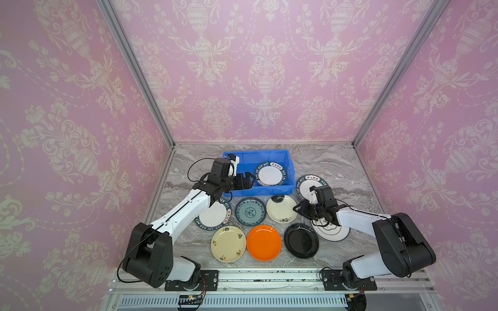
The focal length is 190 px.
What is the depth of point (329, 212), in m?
0.698
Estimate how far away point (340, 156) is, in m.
1.173
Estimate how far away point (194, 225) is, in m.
0.896
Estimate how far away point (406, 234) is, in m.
0.492
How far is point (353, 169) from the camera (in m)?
1.112
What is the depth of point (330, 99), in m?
1.033
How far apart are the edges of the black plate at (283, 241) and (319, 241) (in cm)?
15.5
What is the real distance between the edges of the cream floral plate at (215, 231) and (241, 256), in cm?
15.6
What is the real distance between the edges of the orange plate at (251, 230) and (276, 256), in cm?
14.9
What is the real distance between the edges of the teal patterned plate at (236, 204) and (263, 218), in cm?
14.6
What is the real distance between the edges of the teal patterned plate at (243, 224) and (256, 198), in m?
0.143
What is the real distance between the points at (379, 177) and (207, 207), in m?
0.956
